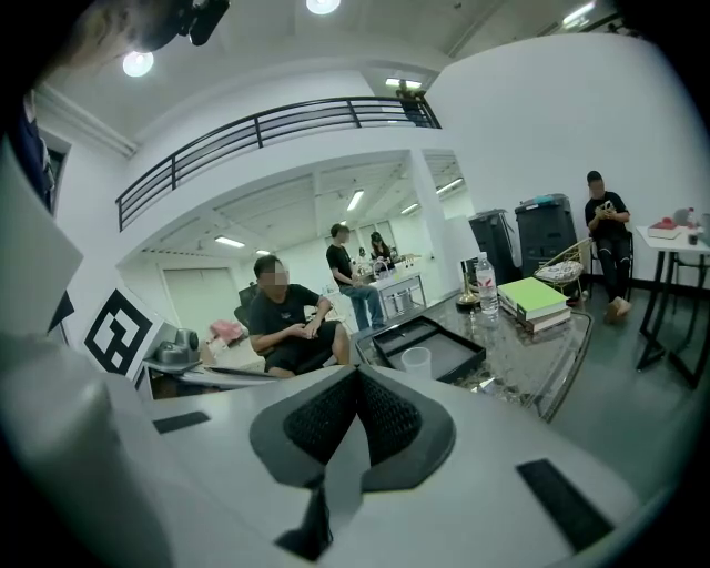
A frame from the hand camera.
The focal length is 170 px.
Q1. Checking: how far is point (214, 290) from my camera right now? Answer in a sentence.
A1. Point (214, 290) is at a depth of 14.1 feet.

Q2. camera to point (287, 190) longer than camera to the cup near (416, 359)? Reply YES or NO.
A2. YES

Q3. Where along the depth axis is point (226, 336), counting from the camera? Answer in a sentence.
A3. From the viewpoint of this photo, point (226, 336) is 12.5 feet away.

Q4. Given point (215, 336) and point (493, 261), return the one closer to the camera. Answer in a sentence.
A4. From the camera's viewpoint, the closer of point (215, 336) and point (493, 261) is point (493, 261).

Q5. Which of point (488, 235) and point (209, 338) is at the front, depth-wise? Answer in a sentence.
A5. Comparing point (488, 235) and point (209, 338), the smaller distance from the camera belongs to point (488, 235).

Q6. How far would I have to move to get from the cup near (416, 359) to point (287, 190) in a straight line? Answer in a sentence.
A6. The cup near (416, 359) and point (287, 190) sit about 10.8 feet from each other.

